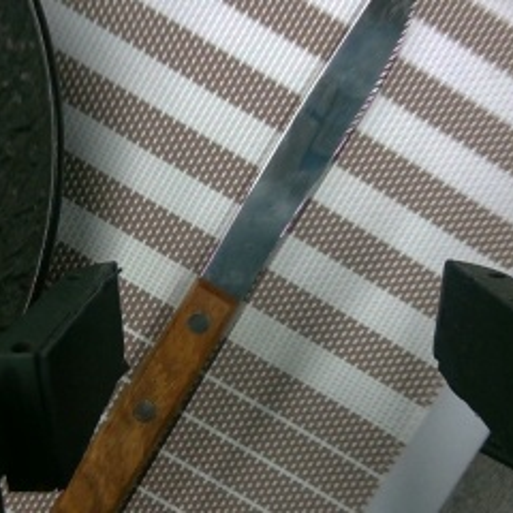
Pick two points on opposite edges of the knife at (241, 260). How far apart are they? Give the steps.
Actual size ≈ 1.3 cm
Opposite edges: (218, 246), (260, 272)
Size in the image = sqrt((260 - 218)^2 + (272 - 246)^2) = 49 px
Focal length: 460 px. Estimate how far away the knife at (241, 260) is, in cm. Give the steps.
Depth = focal length * actual size / size in the image = 460 * 1.3 / 49 = 12.2 cm
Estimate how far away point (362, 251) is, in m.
0.128
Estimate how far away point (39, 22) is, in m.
0.105
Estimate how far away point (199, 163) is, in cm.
12.8
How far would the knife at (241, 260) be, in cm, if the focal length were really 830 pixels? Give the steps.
Depth = focal length * actual size / size in the image = 830 * 1.3 / 49 = 22.0 cm
